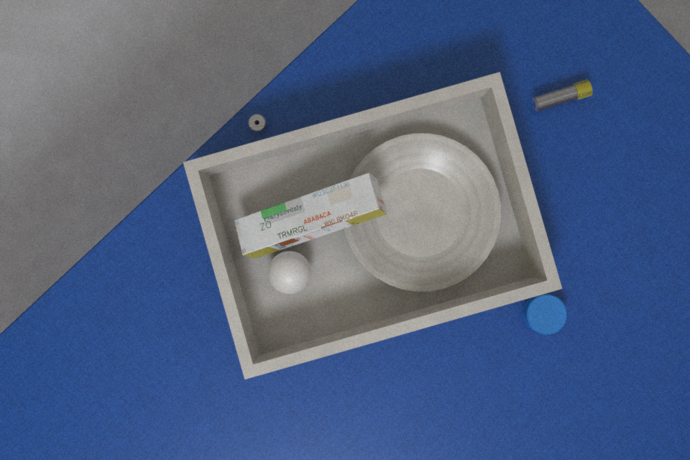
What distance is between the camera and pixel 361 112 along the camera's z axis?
2.910ft

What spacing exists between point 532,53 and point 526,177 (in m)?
0.18

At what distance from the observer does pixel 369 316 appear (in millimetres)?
957

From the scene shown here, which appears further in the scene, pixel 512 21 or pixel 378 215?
pixel 512 21

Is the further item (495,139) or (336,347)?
(495,139)

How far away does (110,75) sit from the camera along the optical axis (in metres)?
1.63

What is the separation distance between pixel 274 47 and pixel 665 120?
90.3 cm

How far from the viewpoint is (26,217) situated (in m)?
1.63

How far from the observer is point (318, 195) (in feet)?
2.93

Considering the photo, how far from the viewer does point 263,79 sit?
5.353 feet

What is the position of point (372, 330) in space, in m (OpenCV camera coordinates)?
(0.032, 0.116, 0.885)

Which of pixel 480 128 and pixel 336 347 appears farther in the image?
pixel 480 128

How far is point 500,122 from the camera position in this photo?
89.3cm

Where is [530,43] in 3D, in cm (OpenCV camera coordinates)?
(23.3, -23.4, 96.3)

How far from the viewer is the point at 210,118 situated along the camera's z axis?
1.63 metres

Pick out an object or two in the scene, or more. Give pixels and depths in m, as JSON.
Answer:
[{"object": "box", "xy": [310, 216], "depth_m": 0.892}, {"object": "gear", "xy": [259, 126], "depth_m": 0.949}]

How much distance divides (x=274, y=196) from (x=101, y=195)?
0.80 m

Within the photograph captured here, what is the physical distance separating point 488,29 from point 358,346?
0.42m
